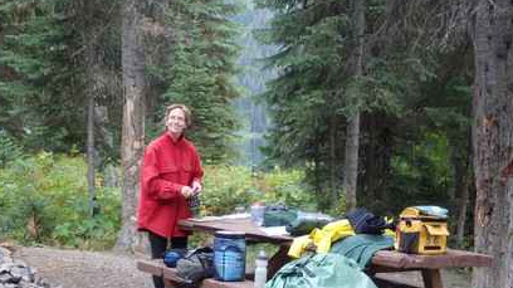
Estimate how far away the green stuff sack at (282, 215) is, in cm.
593.4
